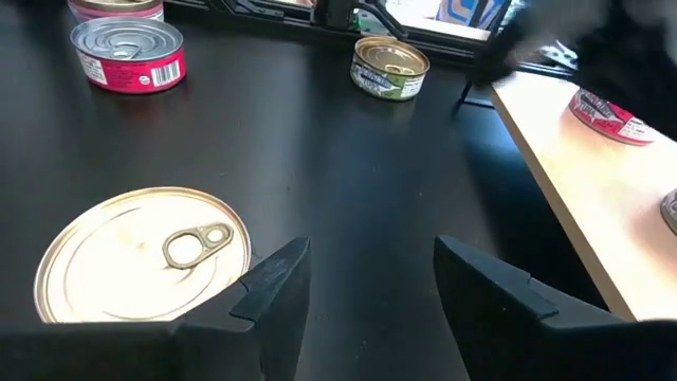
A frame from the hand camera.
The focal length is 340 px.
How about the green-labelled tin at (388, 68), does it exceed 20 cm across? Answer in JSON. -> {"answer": false}
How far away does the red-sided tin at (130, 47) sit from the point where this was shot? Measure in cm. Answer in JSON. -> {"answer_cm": 29}
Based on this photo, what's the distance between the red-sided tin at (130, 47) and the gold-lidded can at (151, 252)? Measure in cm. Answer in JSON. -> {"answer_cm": 23}
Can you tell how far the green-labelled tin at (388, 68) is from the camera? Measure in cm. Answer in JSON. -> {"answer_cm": 37}
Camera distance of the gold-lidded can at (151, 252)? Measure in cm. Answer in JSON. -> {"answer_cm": 16}
